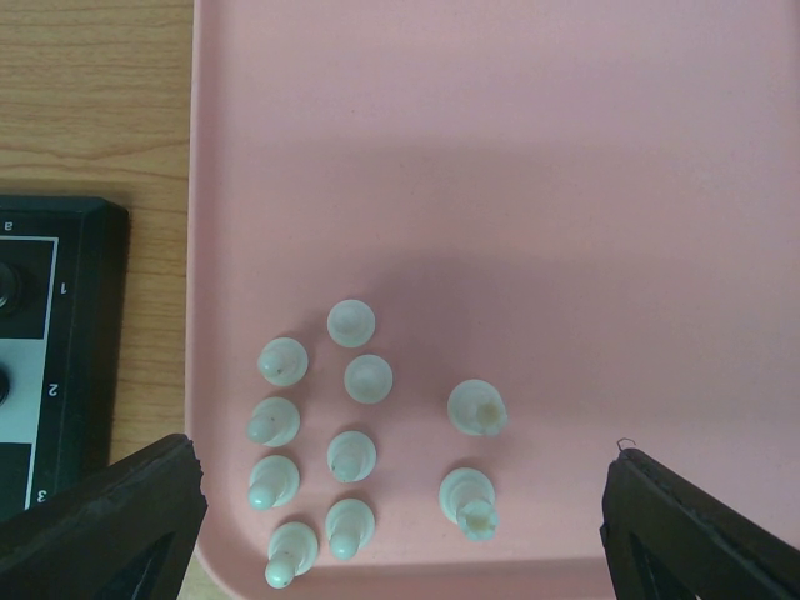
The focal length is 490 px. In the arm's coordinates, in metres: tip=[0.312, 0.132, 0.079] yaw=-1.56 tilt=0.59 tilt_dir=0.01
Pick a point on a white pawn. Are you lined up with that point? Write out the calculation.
White pawn: pixel (293, 550)
Where the gripper would land: (406, 430)
Gap right in the image ≈ -0.034 m
Gap up in the image ≈ -0.036 m
Image right, in the arm's axes = (cos(yaw), sin(yaw)) = (cos(-1.56), sin(-1.56)) = (0.011, -1.000)
Image up, in the arm's axes = (-sin(yaw), cos(yaw)) = (1.000, 0.011)
Move = gap right · image right + gap up · image up = -0.034 · (0.011, -1.000) + (-0.036) · (1.000, 0.011) = (-0.036, 0.034) m
New position = tip + move = (0.312, 0.132) + (-0.036, 0.034) = (0.276, 0.166) m
Length of the move = √((-0.036)² + 0.034²) = 0.050 m
Lined up (within 0.02 m)? 0.050 ≥ 0.02, so no
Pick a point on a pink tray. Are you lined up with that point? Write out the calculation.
Pink tray: pixel (551, 186)
Where the gripper would land: (406, 430)
Gap right in the image ≈ 0.050 m
Gap up in the image ≈ 0.083 m
Image right, in the arm's axes = (cos(yaw), sin(yaw)) = (cos(-1.56), sin(-1.56)) = (0.011, -1.000)
Image up, in the arm's axes = (-sin(yaw), cos(yaw)) = (1.000, 0.011)
Move = gap right · image right + gap up · image up = 0.050 · (0.011, -1.000) + 0.083 · (1.000, 0.011) = (0.084, -0.049) m
New position = tip + move = (0.312, 0.132) + (0.084, -0.049) = (0.396, 0.083) m
Length of the move = √(0.084² + (-0.049)²) = 0.097 m
Lined up (within 0.02 m)? 0.097 ≥ 0.02, so no
